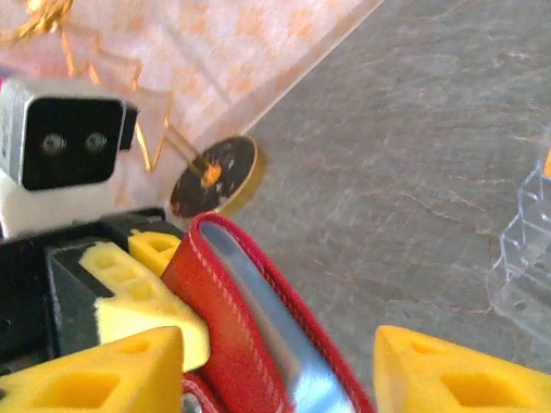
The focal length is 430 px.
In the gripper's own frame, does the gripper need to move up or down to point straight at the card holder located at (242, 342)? It's down in the gripper's frame.
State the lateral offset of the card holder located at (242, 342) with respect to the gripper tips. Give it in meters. It comes to 0.011 m to the left.
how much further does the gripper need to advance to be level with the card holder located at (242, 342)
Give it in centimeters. 2.5 cm more.
